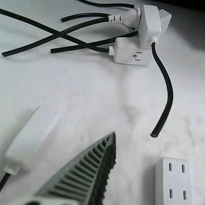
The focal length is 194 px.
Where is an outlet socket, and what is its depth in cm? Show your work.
Position in the image: (173, 185)
Endpoints: (155, 182), (190, 182)
Span in the image = 190 - 155 = 35 px
Real span: about 3.1 cm
Depth = focal length * real span / span in the image = 194 * 3.1 / 35 = 17.2 cm
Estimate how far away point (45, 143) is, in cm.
16.4
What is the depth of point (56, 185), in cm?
8.4
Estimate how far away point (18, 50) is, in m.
0.228
